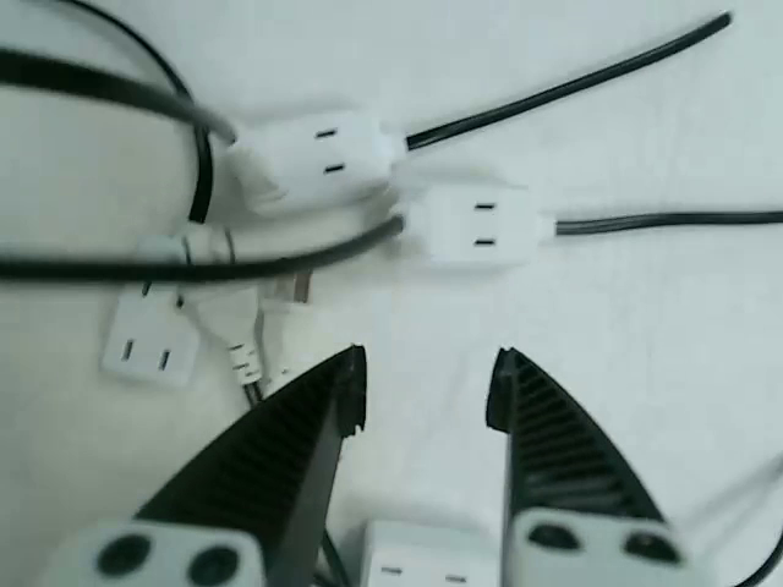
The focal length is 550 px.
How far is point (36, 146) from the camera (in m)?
0.198
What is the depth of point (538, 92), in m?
0.200
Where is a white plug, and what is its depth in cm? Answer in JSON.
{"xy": [316, 162], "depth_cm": 18.7}
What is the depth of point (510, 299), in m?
0.202
